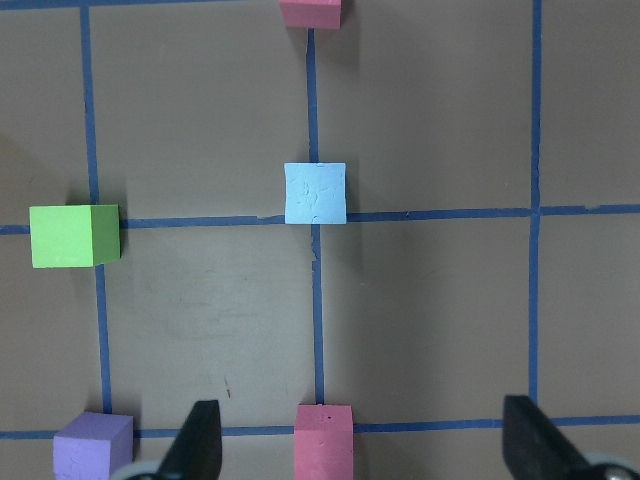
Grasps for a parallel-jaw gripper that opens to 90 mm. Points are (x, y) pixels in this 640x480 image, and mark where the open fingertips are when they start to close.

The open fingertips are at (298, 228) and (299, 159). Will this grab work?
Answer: Yes

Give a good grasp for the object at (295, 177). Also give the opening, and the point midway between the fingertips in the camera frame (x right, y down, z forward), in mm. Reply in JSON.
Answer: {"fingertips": [[278, 194], [354, 194]], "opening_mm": 79, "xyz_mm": [-7, -49, 478]}

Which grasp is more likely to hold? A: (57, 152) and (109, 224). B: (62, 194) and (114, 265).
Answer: B

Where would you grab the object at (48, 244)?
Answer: [[76, 198], [77, 271]]

